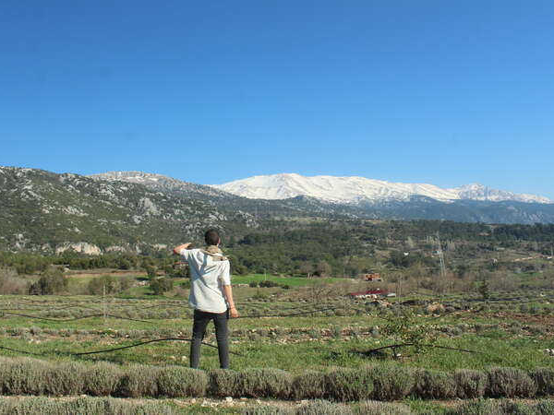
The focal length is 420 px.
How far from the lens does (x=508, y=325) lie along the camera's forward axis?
50.7 feet

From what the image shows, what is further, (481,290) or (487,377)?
(481,290)

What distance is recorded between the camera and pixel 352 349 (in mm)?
9407

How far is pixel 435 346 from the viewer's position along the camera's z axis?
870 cm

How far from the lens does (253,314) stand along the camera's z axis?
26377 mm

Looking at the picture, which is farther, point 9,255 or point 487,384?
point 9,255

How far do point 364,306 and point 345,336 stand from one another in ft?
56.8

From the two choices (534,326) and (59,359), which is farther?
(534,326)

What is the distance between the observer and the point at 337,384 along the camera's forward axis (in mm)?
5676

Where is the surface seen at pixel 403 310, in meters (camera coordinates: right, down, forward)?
(3.01, 2.45, 9.84)

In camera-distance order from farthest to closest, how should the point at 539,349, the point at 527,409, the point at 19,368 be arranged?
the point at 539,349
the point at 19,368
the point at 527,409

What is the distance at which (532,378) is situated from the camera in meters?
6.07

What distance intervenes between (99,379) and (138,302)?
38.0m

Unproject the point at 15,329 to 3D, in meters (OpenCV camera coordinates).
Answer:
(-8.27, 3.87, 13.16)

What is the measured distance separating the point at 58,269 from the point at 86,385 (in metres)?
63.5

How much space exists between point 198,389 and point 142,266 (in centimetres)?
7804

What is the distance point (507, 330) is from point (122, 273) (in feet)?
224

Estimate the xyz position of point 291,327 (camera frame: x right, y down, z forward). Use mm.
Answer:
(539, 4542, 15629)

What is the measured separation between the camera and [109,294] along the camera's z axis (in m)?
55.7

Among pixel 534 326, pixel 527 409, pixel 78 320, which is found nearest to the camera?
pixel 527 409

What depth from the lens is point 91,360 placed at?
7.78m

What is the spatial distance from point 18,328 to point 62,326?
2.44 metres

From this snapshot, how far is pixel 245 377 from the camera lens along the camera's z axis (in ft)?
18.9
